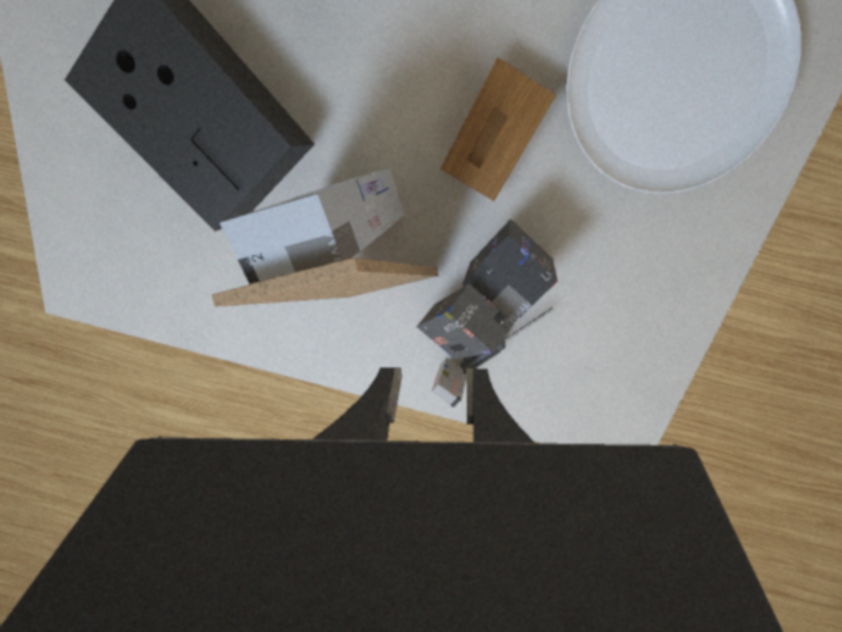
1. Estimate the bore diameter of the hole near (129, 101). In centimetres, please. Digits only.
1.3
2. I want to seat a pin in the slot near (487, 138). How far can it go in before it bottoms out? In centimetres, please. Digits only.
0.8
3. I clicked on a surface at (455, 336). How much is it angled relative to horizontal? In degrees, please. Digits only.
51
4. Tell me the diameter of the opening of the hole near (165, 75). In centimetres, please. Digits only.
1.5
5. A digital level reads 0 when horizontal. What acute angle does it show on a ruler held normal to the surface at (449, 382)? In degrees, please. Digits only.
1
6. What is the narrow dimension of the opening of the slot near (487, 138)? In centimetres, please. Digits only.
1.4
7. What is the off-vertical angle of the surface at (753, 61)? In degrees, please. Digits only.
90
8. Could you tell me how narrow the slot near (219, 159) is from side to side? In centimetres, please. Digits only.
1.6
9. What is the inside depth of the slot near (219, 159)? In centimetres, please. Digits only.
0.4
